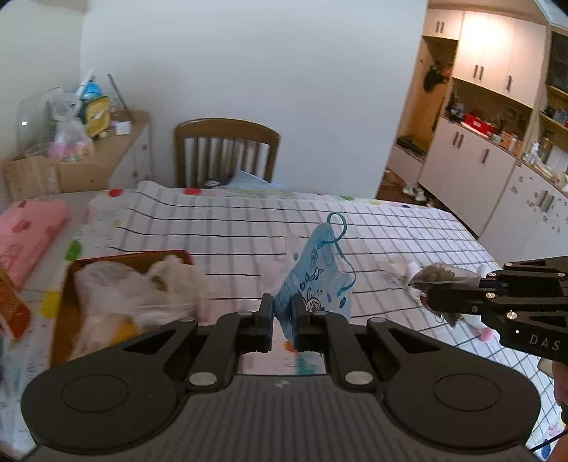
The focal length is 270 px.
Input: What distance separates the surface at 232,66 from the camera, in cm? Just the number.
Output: 95.8
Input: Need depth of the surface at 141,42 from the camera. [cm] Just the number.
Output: 76.9
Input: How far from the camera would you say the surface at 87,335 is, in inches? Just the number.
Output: 7.8
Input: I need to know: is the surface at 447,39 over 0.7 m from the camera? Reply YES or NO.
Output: YES.
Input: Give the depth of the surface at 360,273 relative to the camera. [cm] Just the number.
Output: 46.0
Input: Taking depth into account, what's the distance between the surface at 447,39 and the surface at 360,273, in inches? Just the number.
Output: 118.3
